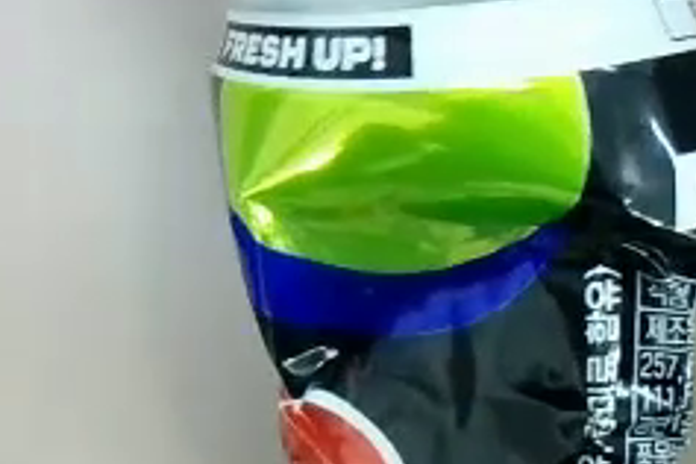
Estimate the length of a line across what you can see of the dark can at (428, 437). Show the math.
Physical span ≈ 4.0 cm
Edges: (287, 447), (691, 419)
Span in the image = √((691 − 287)² + (447 − 419)²) = 405 px
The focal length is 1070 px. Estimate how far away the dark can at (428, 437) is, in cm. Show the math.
Distance = focal length × physical span ÷ span in the image = 1070 × 4.0 ÷ 405 = 10.6 cm
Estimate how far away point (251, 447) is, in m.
0.166
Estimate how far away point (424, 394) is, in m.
0.099
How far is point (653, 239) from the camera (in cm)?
9.1
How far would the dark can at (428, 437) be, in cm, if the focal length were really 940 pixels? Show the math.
Distance = focal length × physical span ÷ span in the image = 940 × 4.0 ÷ 405 = 9.3 cm
